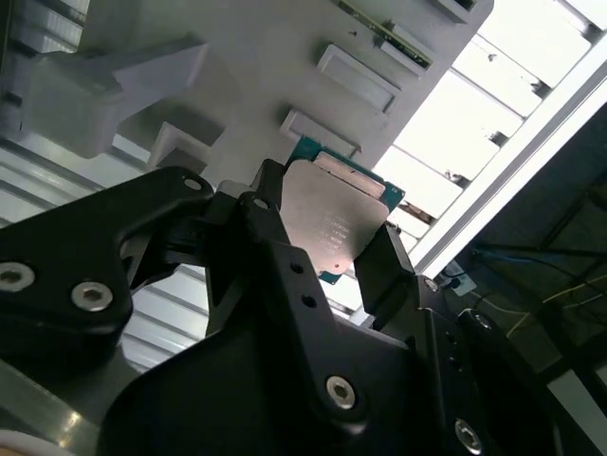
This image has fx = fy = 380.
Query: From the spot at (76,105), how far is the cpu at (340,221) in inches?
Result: 4.1 inches
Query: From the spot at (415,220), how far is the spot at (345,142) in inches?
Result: 3.8 inches
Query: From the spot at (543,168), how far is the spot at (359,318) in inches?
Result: 39.8 inches
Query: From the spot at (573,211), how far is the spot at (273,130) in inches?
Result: 48.1 inches
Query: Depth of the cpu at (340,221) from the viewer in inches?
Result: 5.8 inches
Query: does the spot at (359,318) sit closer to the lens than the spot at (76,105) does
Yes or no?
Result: No
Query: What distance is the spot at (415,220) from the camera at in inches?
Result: 12.2 inches
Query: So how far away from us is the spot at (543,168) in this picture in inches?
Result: 43.1 inches
